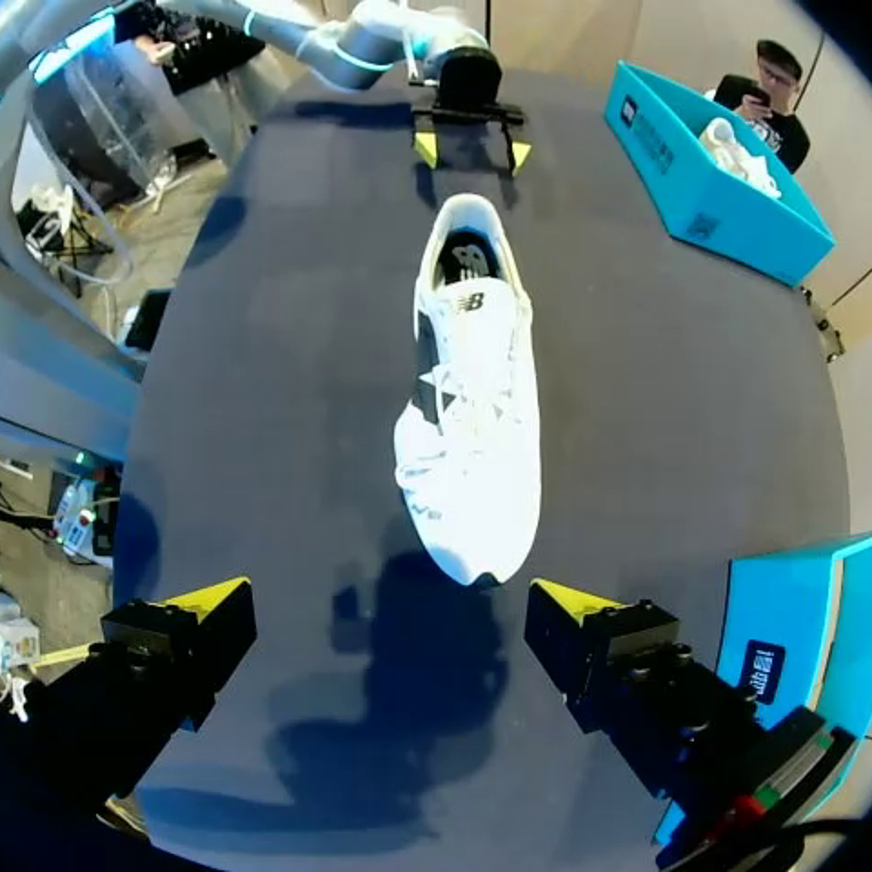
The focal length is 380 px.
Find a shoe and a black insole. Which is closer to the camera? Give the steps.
Shoe: pixel (469, 422), depth ≈ 23.8 cm
Black insole: pixel (465, 255), depth ≈ 31.3 cm
Compare the depths: 23.8 < 31.3
Answer: shoe
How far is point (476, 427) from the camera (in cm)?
23.6
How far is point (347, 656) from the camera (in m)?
0.285
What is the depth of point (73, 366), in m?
0.482
